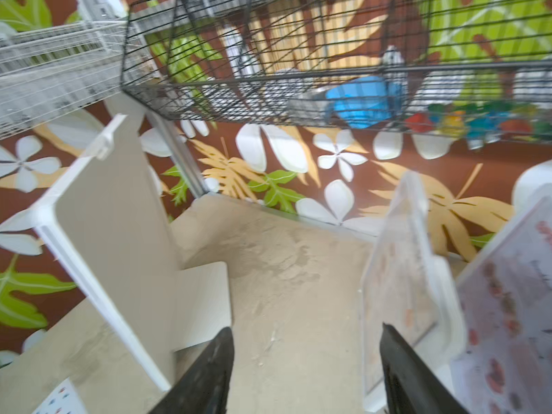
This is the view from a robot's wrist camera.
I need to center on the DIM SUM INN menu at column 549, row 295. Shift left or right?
right
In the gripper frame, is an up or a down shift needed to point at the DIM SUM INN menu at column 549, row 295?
down
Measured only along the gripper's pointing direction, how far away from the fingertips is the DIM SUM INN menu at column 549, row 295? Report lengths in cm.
7.4 cm
